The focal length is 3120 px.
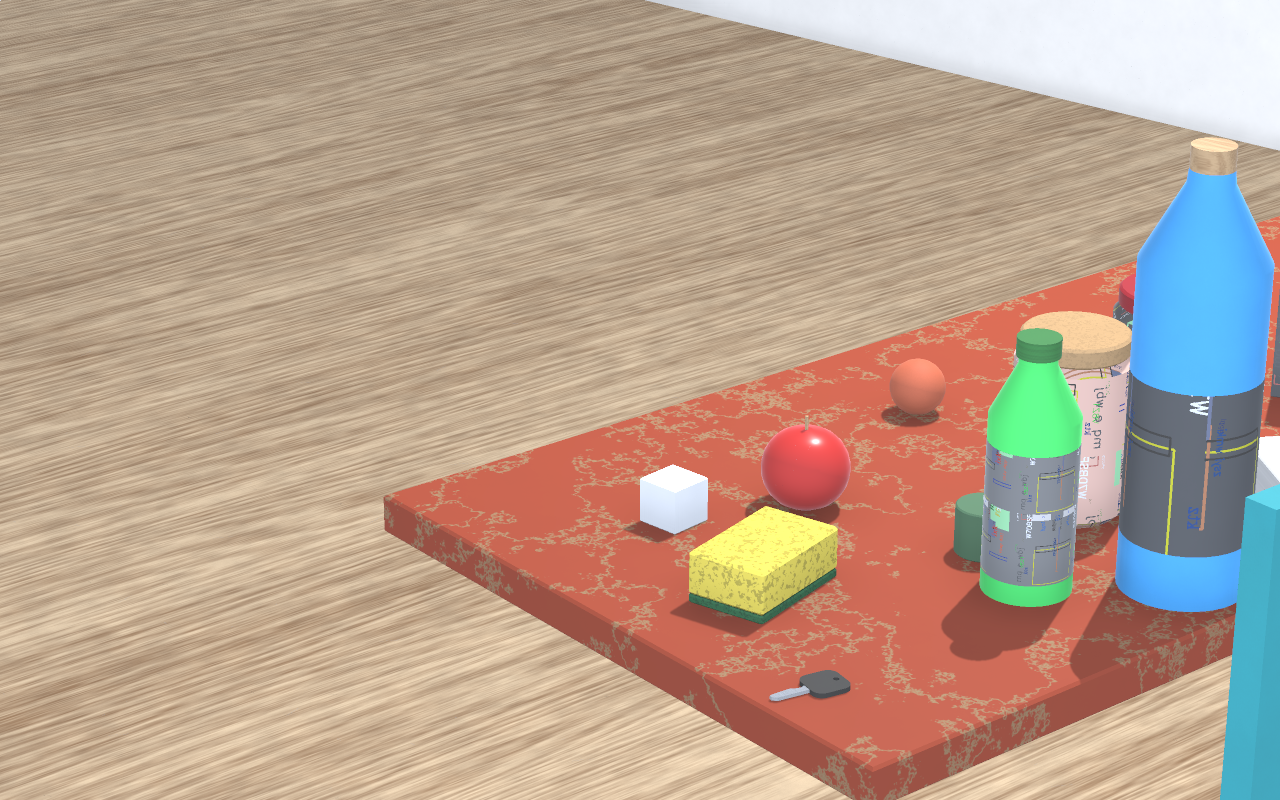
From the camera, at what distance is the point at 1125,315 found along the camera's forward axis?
7.608 ft

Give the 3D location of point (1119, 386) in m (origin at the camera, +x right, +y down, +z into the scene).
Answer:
(0.331, -0.009, 2.159)

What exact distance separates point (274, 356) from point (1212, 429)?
2.940m

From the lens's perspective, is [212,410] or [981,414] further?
[212,410]

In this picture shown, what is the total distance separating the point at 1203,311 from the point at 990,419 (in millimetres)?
159

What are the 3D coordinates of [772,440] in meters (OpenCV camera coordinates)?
(0.094, 0.029, 2.214)

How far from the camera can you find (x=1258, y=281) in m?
1.997

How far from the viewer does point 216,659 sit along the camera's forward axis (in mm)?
3874

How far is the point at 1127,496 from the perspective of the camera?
2078mm

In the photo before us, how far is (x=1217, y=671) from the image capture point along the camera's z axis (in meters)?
3.854

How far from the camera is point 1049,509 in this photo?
80.92 inches

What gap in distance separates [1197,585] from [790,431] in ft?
1.032

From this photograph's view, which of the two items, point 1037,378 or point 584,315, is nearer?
point 1037,378

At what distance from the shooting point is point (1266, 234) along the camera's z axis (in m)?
2.770

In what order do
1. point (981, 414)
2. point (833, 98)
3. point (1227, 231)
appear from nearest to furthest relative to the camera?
1. point (1227, 231)
2. point (981, 414)
3. point (833, 98)

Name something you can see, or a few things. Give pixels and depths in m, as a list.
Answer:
- block (673,499): 2.174 m
- bottle (1031,479): 2.046 m

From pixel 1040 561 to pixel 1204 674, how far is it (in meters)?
1.843

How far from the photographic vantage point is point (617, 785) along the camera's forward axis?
3.587 meters
